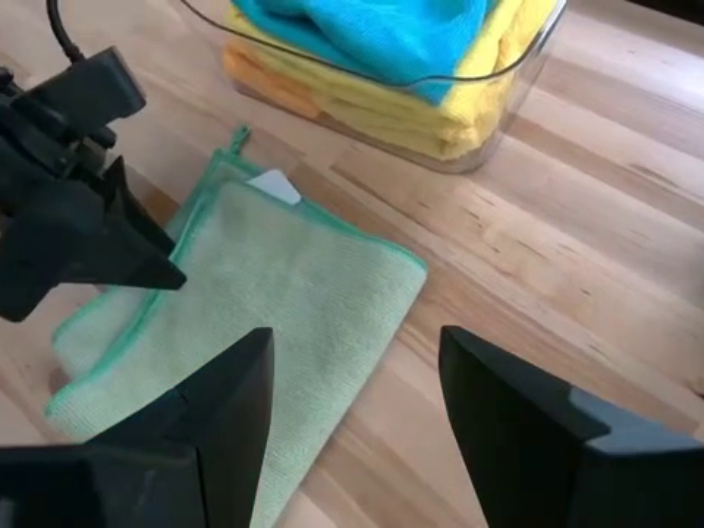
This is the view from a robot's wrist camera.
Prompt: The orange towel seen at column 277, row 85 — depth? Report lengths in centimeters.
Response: about 35.1 centimeters

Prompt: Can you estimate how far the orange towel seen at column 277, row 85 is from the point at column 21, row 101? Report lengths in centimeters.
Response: about 17.5 centimeters

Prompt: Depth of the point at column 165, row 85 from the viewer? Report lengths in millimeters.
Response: about 404 millimeters

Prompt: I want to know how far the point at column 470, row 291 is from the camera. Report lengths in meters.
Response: about 0.306 meters

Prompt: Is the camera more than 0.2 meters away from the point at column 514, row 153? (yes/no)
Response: yes

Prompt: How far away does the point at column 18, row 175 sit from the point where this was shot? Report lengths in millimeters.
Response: about 226 millimeters

